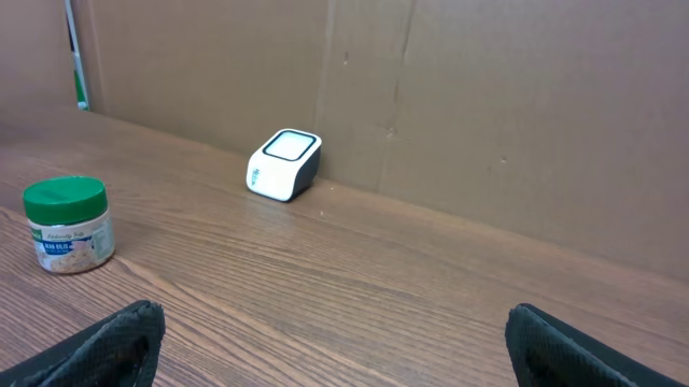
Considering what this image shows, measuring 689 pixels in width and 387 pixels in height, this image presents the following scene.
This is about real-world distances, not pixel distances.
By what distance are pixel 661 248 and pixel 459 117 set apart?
355 millimetres

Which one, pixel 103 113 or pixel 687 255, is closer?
pixel 687 255

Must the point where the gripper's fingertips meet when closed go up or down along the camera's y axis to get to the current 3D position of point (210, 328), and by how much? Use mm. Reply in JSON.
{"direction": "down", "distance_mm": 92}

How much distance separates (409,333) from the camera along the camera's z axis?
0.352m

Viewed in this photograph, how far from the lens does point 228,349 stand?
0.998ft

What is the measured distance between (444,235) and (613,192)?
0.836 feet

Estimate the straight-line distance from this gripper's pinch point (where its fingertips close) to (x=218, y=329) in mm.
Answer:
272

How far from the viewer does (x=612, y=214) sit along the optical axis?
0.525 meters

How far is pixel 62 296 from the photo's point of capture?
332mm

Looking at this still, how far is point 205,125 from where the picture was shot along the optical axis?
79.9 cm

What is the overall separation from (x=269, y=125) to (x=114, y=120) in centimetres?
43.5

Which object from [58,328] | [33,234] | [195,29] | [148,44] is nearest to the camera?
[58,328]

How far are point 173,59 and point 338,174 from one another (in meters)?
0.464

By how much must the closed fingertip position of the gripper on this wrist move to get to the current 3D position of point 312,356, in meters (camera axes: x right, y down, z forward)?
(-0.025, 0.112, 0.215)

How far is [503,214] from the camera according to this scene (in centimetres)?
59.0

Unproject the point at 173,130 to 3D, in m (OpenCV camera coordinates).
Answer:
(-0.410, -0.151, 0.852)

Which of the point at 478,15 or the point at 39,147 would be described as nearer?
the point at 478,15

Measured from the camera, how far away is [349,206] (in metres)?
0.599

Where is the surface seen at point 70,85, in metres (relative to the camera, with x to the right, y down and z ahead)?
(-0.773, -0.305, 0.986)

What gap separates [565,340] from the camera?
7.4 cm

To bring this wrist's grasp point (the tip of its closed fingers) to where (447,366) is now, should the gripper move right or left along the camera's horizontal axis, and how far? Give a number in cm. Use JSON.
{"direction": "right", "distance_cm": 9.8}

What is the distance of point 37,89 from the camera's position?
0.927 m

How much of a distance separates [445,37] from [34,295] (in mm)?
602

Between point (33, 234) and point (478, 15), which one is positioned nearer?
point (33, 234)

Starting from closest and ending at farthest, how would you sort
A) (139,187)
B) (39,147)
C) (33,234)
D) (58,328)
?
(58,328)
(33,234)
(139,187)
(39,147)

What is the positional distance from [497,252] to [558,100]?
23.9cm

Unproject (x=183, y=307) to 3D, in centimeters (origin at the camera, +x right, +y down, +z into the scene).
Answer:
(-15.5, 11.4, 34.0)
